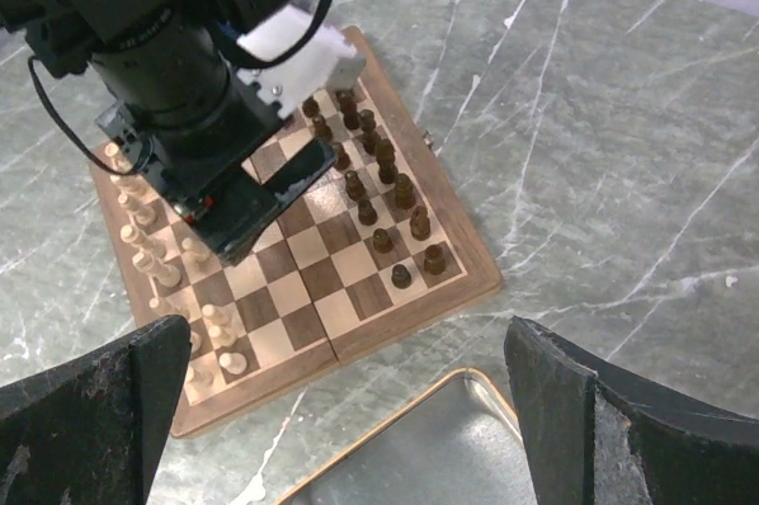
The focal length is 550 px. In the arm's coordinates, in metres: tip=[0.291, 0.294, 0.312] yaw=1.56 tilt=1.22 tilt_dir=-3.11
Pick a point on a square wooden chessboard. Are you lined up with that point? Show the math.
Square wooden chessboard: at (310, 300)
Spot straight below the gripper: (412, 416)
Gap right in the image ≈ -0.079 m
Gap up in the image ≈ 0.090 m
Image right, in the arm's axes = (cos(yaw), sin(yaw)) = (cos(1.56), sin(1.56)) = (0.011, 1.000)
Image up, in the arm's axes = (-sin(yaw), cos(yaw)) = (-1.000, 0.011)
Move = gap right × image right + gap up × image up = -0.079 × (0.011, 1.000) + 0.090 × (-1.000, 0.011) = (-0.091, -0.078) m
Goal = tip + move = (0.291, 0.294) + (-0.091, -0.078) = (0.200, 0.216) m
Length of the move = √((-0.091)² + (-0.078)²) = 0.120 m
Lined up (within 0.02 m)? 0.120 ≥ 0.02, so no
